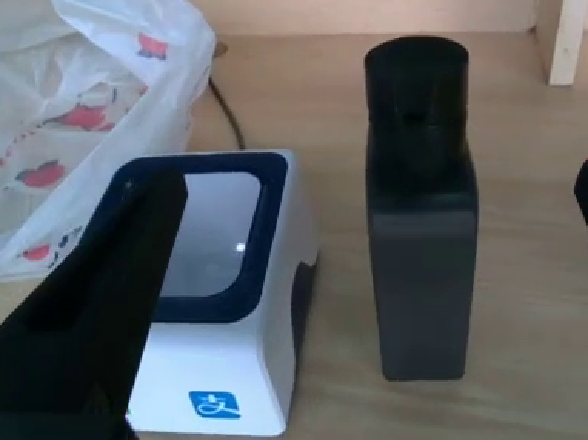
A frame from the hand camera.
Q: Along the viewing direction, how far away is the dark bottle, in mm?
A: 155 millimetres
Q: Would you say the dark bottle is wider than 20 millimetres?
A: yes
